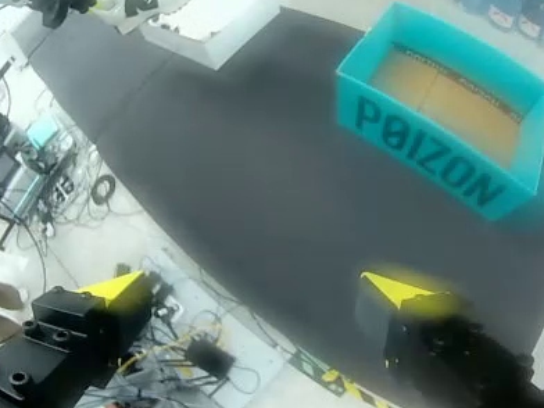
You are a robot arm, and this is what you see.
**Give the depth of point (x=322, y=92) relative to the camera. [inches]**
24.7 inches

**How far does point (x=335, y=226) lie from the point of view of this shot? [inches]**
21.0 inches

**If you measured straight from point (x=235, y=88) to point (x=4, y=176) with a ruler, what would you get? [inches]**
74.3 inches

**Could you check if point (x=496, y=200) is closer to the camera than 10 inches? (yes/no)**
no

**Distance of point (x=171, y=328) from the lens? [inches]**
45.5 inches

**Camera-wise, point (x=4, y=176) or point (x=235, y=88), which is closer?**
point (x=235, y=88)

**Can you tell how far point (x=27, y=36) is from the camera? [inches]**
50.5 inches

